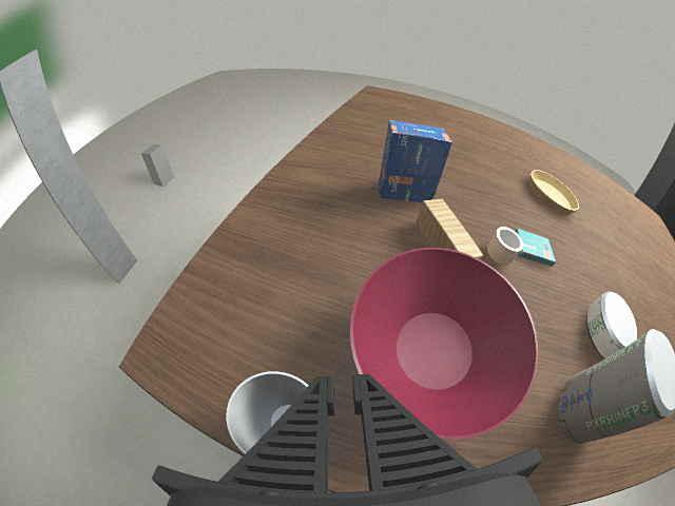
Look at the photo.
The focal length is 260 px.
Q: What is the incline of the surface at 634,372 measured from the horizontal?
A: 90 degrees.
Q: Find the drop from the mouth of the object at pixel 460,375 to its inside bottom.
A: 4 cm.
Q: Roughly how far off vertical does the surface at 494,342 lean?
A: 46 degrees.
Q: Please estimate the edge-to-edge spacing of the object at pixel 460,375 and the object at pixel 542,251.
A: 11 cm.
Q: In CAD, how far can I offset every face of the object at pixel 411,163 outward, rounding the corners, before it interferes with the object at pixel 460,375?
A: 12 cm.
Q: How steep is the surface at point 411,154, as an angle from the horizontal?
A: 90 degrees.
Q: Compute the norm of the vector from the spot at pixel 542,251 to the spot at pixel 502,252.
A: 8 cm.
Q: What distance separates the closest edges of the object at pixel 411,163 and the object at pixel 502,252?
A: 9 cm.
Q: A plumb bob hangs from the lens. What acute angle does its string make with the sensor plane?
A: 51 degrees.
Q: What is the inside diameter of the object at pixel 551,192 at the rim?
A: 11 cm.
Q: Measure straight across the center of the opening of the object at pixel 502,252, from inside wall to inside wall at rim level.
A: 3 cm.
